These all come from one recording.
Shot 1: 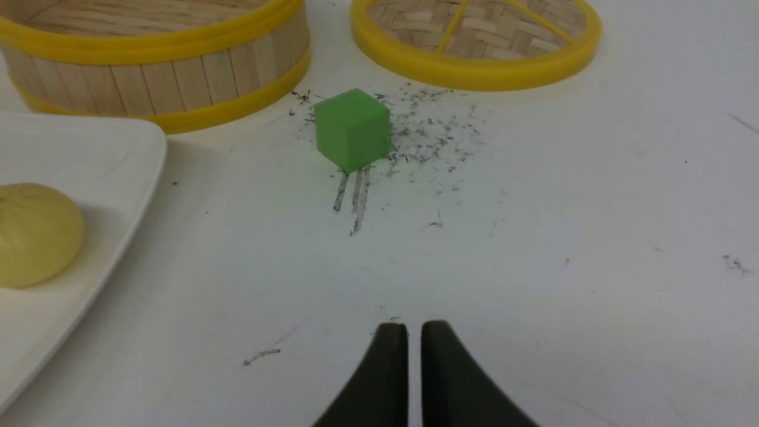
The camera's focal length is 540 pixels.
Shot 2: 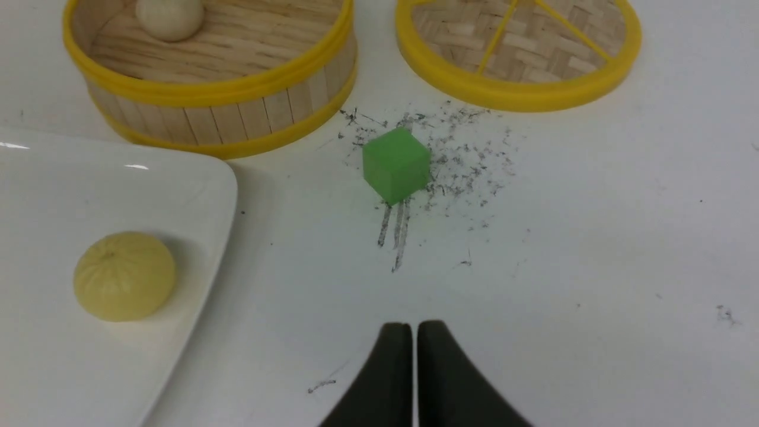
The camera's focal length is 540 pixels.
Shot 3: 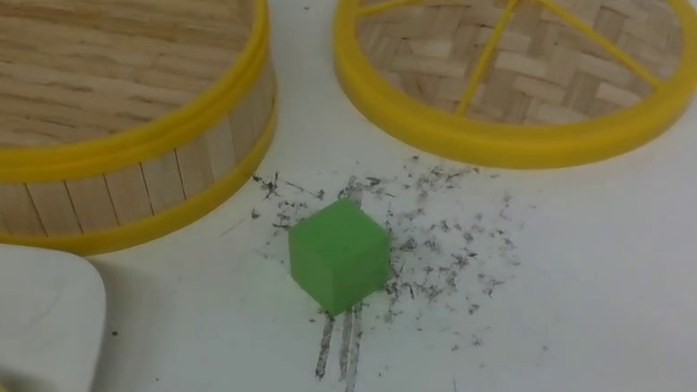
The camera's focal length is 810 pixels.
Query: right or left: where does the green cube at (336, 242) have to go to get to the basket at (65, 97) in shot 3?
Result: left
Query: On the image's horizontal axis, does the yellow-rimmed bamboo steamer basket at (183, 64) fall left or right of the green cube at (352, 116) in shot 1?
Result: left
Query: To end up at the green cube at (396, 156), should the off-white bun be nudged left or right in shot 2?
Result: right
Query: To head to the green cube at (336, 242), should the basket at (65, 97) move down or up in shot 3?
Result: down
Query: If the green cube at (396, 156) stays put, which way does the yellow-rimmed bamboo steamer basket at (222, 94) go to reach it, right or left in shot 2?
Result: right
